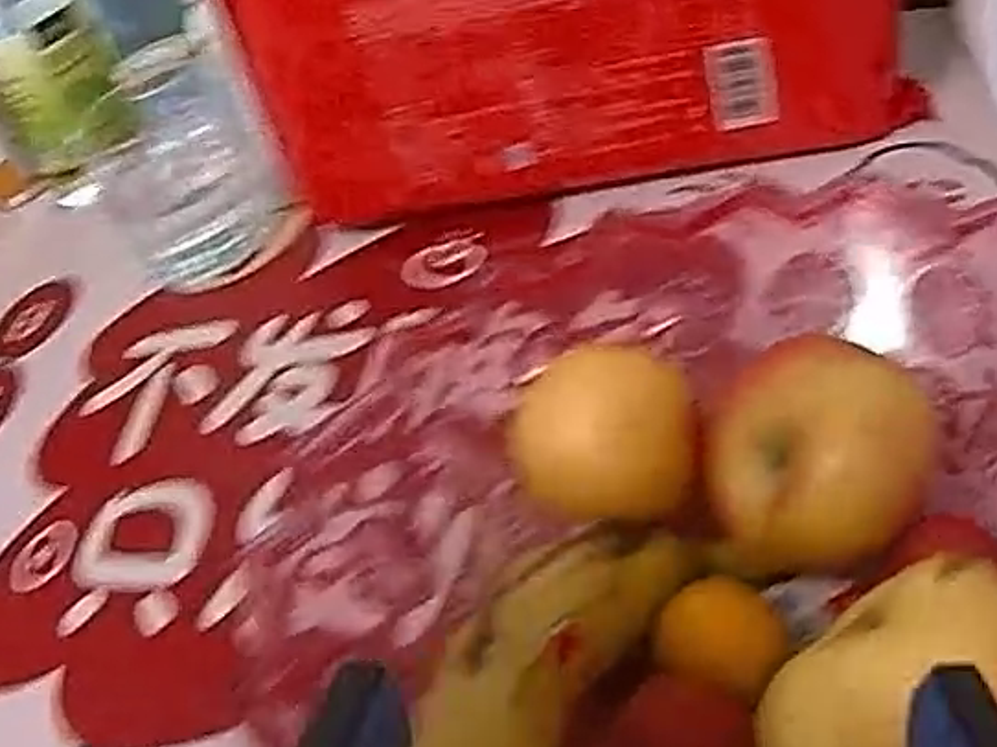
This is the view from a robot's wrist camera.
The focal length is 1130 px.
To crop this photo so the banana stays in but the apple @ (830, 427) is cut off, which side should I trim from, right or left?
right
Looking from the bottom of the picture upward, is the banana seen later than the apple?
no
